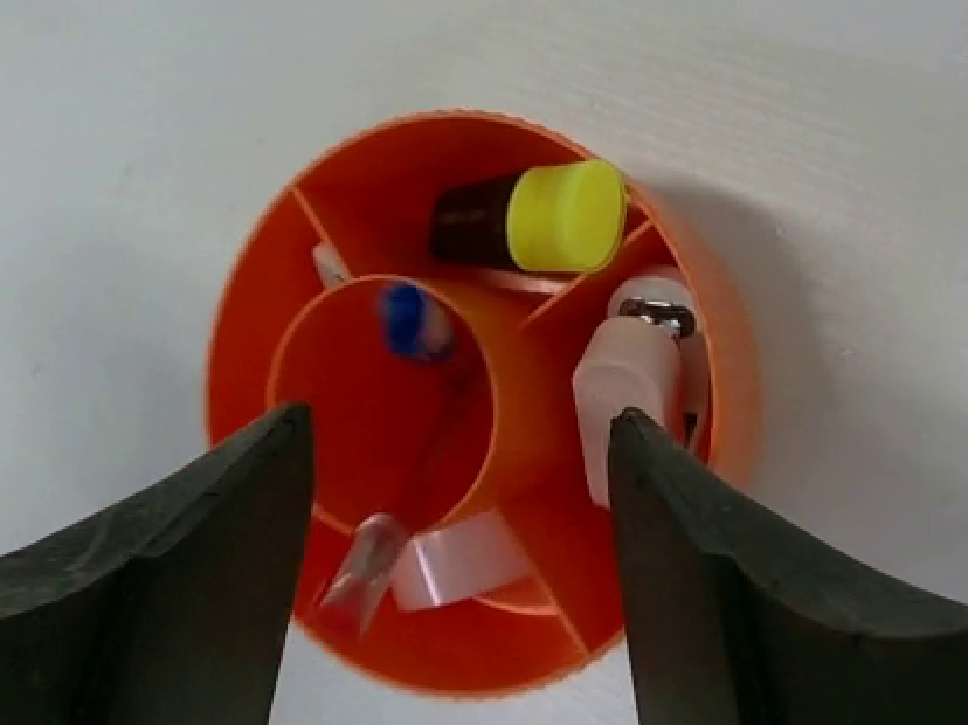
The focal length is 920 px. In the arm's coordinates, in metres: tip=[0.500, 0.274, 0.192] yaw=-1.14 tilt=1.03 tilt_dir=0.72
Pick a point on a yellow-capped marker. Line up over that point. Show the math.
Yellow-capped marker: pixel (531, 216)
Spot straight below the gripper: (597, 419)
Gap right in the image ≈ -0.015 m
Gap up in the image ≈ 0.048 m
Image right, in the arm's axes = (cos(yaw), sin(yaw)) = (cos(-1.14), sin(-1.14)) = (0.418, -0.909)
Image up, in the arm's axes = (-sin(yaw), cos(yaw)) = (0.909, 0.418)
Move = gap right * image right + gap up * image up = -0.015 * (0.418, -0.909) + 0.048 * (0.909, 0.418) = (0.037, 0.034) m
Goal = tip + move = (0.500, 0.274) + (0.037, 0.034) = (0.537, 0.308) m
Distance to move = sqrt(0.037^2 + 0.034^2) = 0.050 m
Lined up to begin with (within 0.02 m)? 0.050 >= 0.02, so no
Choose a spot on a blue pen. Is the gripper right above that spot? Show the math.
Blue pen: pixel (408, 321)
Spot straight below the gripper: (597, 419)
Gap right in the image ≈ -0.043 m
Gap up in the image ≈ 0.023 m
Image right, in the arm's axes = (cos(yaw), sin(yaw)) = (cos(-1.14), sin(-1.14)) = (0.418, -0.909)
Image up, in the arm's axes = (-sin(yaw), cos(yaw)) = (0.909, 0.418)
Move = gap right * image right + gap up * image up = -0.043 * (0.418, -0.909) + 0.023 * (0.909, 0.418) = (0.003, 0.049) m
Goal = tip + move = (0.500, 0.274) + (0.003, 0.049) = (0.503, 0.323) m
Distance to move = sqrt(0.003^2 + 0.049^2) = 0.049 m
Lined up (within 0.02 m)? 0.049 >= 0.02, so no
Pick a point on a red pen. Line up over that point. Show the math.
Red pen: pixel (361, 562)
Spot straight below the gripper: (597, 419)
Gap right in the image ≈ -0.035 m
Gap up in the image ≈ -0.028 m
Image right, in the arm's axes = (cos(yaw), sin(yaw)) = (cos(-1.14), sin(-1.14)) = (0.418, -0.909)
Image up, in the arm's axes = (-sin(yaw), cos(yaw)) = (0.909, 0.418)
Move = gap right * image right + gap up * image up = -0.035 * (0.418, -0.909) + (-0.028) * (0.909, 0.418) = (-0.040, 0.020) m
Goal = tip + move = (0.500, 0.274) + (-0.040, 0.020) = (0.460, 0.294) m
Distance to move = sqrt((-0.040)^2 + 0.020^2) = 0.045 m
Lined up to begin with (within 0.02 m)? 0.045 >= 0.02, so no
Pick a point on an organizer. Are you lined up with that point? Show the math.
Organizer: pixel (256, 281)
Spot straight below the gripper: (597, 419)
Gap right in the image ≈ -0.107 m
Gap up in the image ≈ 0.038 m
Image right, in the arm's axes = (cos(yaw), sin(yaw)) = (cos(-1.14), sin(-1.14)) = (0.418, -0.909)
Image up, in the arm's axes = (-sin(yaw), cos(yaw)) = (0.909, 0.418)
Move = gap right * image right + gap up * image up = -0.107 * (0.418, -0.909) + 0.038 * (0.909, 0.418) = (-0.010, 0.113) m
Goal = tip + move = (0.500, 0.274) + (-0.010, 0.113) = (0.490, 0.387) m
Distance to move = sqrt((-0.010)^2 + 0.113^2) = 0.113 m
Lined up (within 0.02 m)? 0.113 >= 0.02, so no
